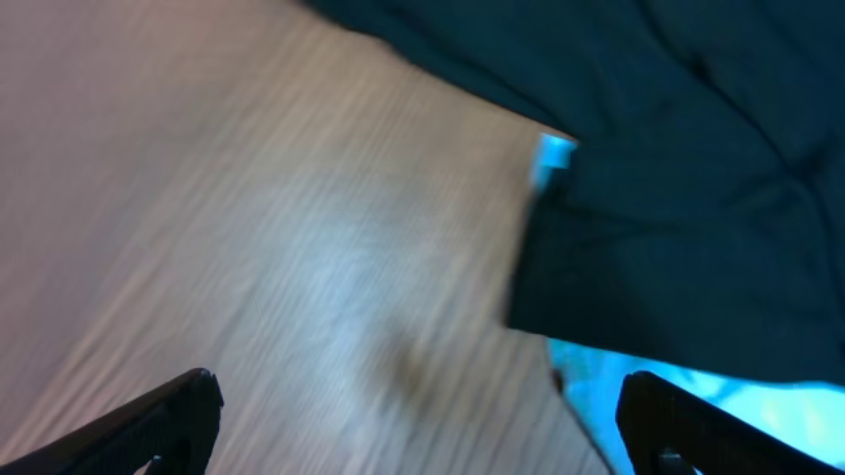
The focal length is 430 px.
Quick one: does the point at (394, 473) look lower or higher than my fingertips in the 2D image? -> lower
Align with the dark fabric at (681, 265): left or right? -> right
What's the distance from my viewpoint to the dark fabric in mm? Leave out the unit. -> 230
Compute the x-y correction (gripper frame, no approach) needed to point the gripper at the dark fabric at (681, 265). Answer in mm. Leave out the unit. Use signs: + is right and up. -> [141, -39]
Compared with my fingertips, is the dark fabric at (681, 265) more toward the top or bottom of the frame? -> top
